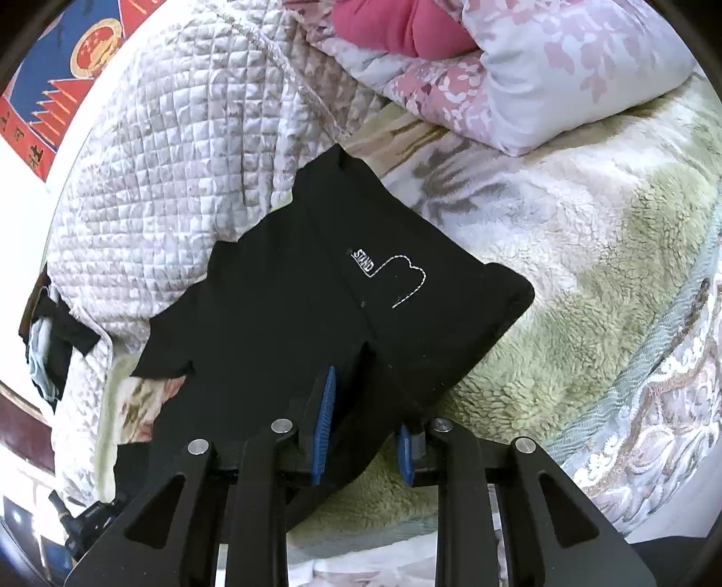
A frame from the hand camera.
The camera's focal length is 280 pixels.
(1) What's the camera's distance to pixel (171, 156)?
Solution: Roughly 36.7cm.
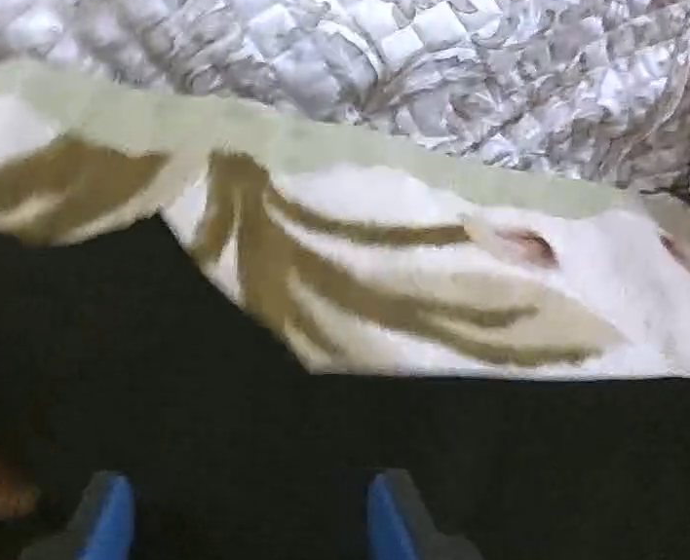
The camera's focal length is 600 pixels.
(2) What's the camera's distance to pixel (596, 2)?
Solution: Roughly 43.9cm.
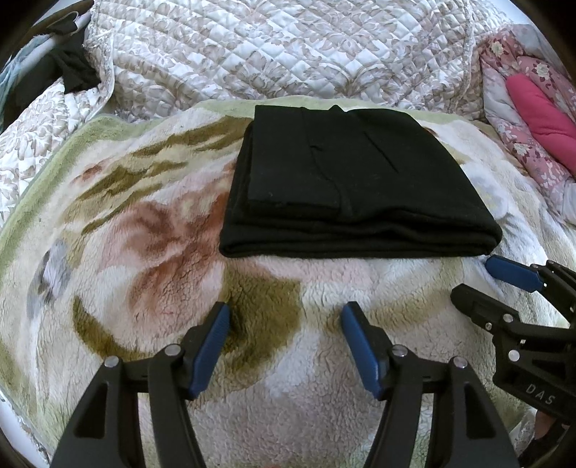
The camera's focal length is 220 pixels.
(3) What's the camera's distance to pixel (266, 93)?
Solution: Roughly 34.3cm.
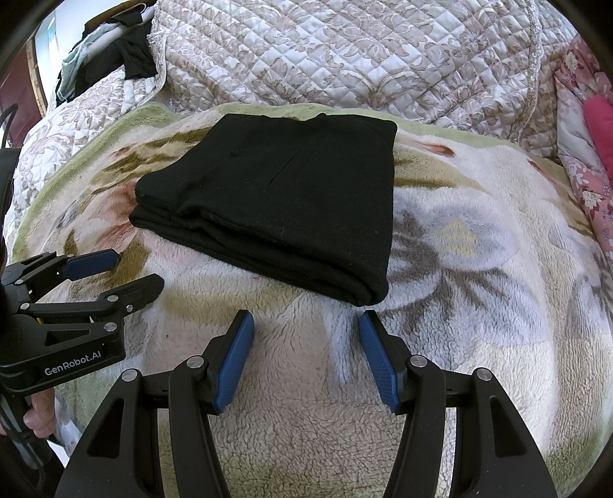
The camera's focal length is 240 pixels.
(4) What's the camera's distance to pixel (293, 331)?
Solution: Roughly 11.4cm.
